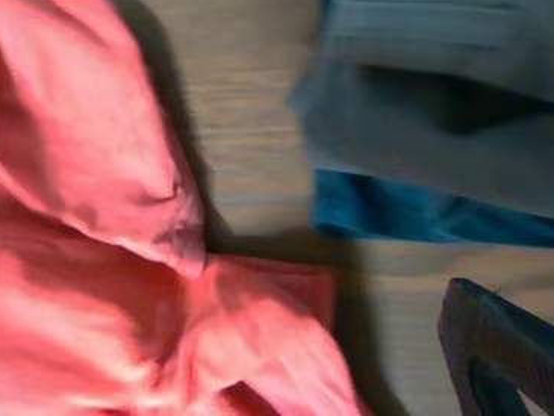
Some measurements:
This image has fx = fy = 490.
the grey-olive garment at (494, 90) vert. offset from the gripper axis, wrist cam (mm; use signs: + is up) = 22
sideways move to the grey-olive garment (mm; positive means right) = 91
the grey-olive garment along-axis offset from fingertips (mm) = 76
